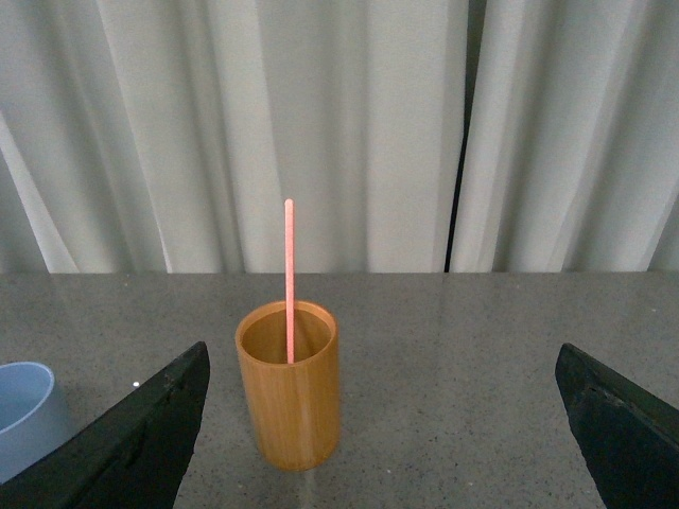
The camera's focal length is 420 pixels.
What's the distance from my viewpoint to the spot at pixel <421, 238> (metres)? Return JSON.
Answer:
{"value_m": 0.621}
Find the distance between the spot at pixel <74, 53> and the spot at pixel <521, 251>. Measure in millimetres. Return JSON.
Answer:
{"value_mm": 690}
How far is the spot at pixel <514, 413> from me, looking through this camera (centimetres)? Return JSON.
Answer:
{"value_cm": 41.7}
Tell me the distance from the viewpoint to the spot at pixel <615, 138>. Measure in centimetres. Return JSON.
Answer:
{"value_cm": 58.8}
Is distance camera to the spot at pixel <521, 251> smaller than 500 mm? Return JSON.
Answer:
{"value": false}
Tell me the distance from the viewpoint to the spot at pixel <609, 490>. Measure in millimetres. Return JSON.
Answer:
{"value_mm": 83}
